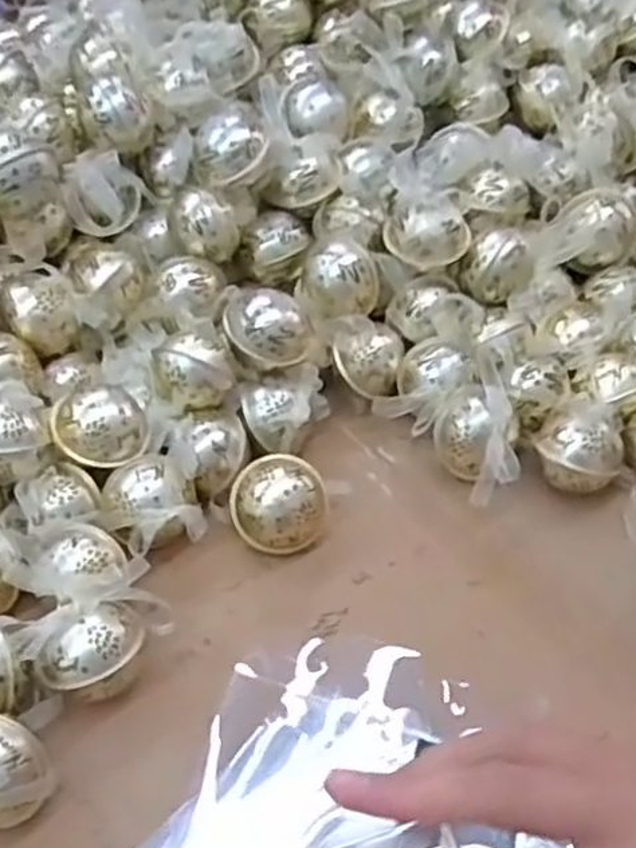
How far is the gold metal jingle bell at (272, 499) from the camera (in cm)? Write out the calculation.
Edges: (278, 453), (278, 557)
True size ≈ 6.7 cm
Apparent size = 557 - 453 = 104 px
Focal length ≈ 890 px
Distance = focal length * true size / apparent size = 890 * 6.7 / 104 = 57.3 cm
